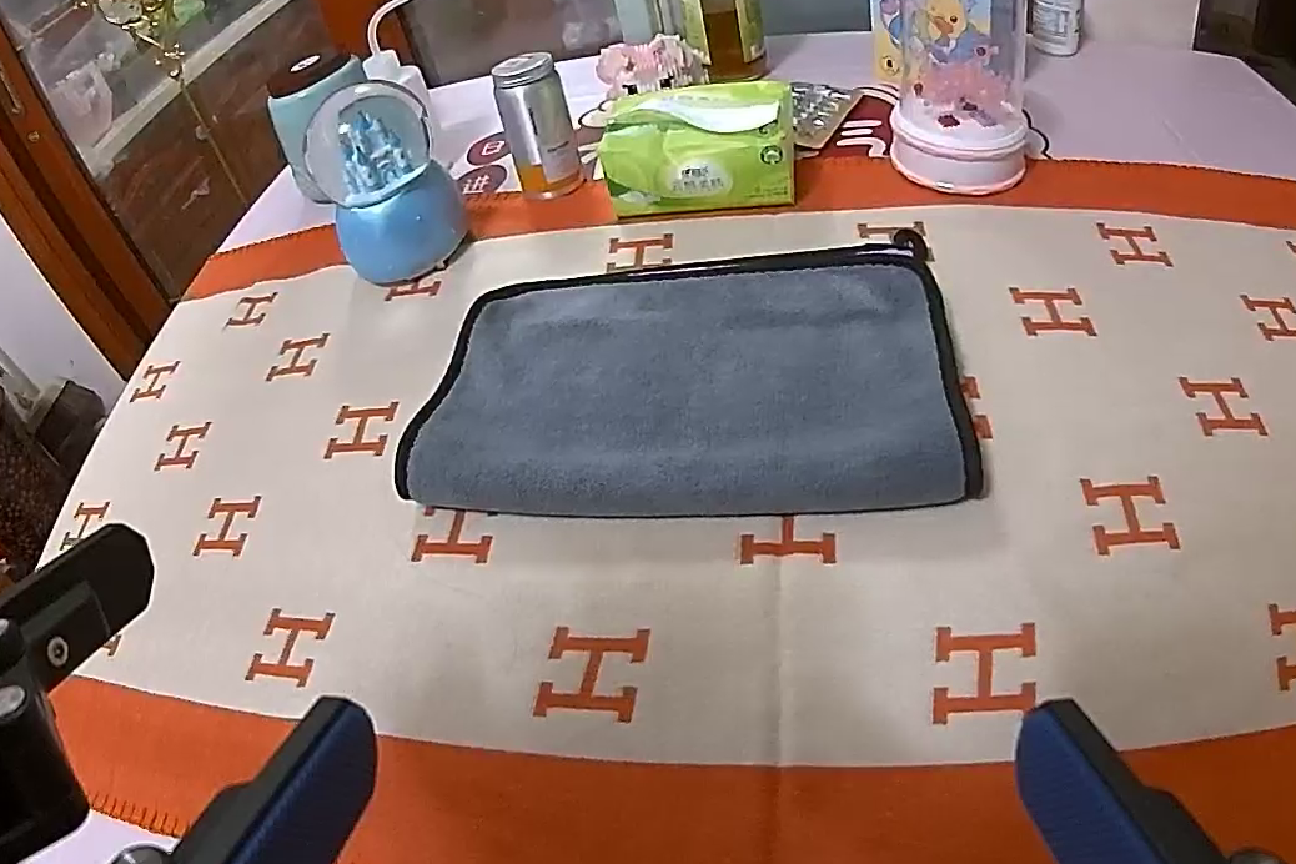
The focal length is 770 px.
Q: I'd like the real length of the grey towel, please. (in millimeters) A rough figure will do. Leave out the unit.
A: 296
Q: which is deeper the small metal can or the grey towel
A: small metal can
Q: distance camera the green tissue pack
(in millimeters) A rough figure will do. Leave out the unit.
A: 485
